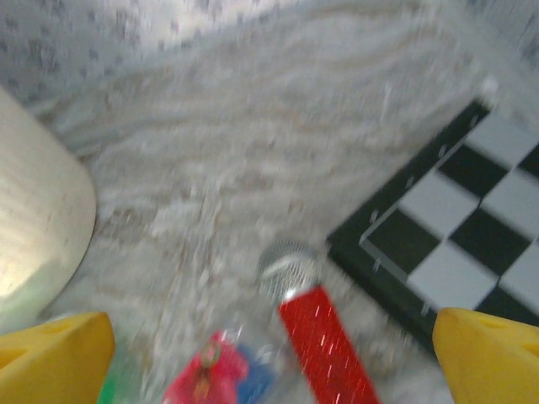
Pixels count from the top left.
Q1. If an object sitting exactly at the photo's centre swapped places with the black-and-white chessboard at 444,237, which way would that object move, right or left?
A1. right

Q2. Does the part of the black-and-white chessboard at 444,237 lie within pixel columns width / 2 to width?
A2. yes

